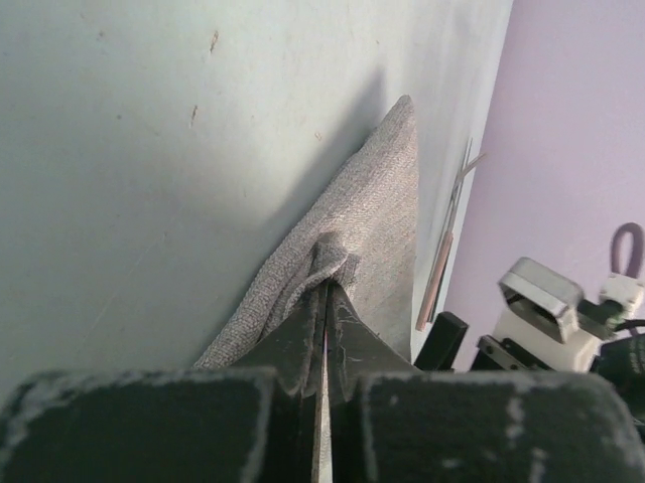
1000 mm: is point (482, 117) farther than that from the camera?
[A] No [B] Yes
[A] No

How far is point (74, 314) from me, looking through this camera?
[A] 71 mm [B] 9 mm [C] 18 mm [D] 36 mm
[A] 71 mm

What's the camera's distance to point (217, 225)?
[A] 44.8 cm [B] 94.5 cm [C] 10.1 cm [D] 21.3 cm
[C] 10.1 cm

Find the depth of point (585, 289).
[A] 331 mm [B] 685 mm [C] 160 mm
[B] 685 mm

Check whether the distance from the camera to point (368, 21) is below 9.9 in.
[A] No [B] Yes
[B] Yes

